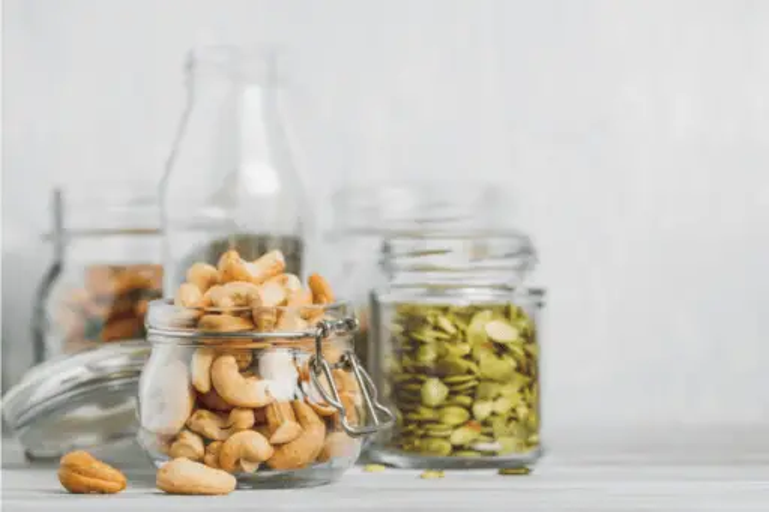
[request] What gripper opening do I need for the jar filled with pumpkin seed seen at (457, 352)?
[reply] 0.07 meters.
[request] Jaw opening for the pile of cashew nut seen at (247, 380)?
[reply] 0.08 meters.
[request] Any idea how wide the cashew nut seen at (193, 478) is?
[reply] 0.01 meters.
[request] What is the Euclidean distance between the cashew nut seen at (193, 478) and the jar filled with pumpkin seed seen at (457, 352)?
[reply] 0.12 meters.
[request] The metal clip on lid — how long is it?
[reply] 0.05 meters.
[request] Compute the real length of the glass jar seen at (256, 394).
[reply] 0.09 meters.
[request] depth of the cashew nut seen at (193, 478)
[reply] 0.68 meters.
